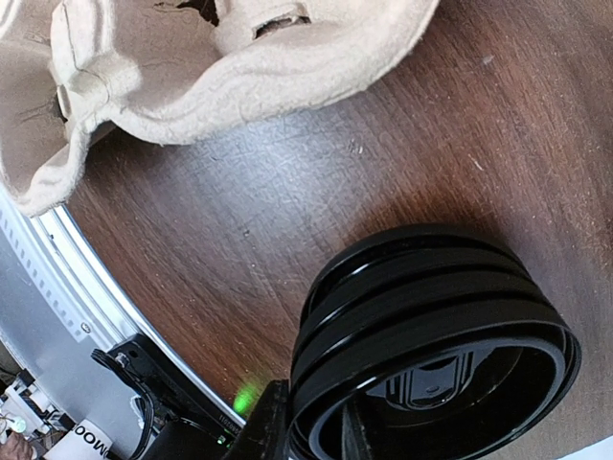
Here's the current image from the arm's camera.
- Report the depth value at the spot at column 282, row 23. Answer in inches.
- 3.7 inches
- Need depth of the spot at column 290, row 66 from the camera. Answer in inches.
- 2.5 inches
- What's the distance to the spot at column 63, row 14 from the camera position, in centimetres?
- 7.0 centimetres
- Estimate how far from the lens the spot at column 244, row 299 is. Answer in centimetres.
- 15.3 centimetres
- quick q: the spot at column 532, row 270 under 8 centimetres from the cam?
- no
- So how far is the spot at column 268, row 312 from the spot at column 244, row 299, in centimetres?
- 1.3 centimetres
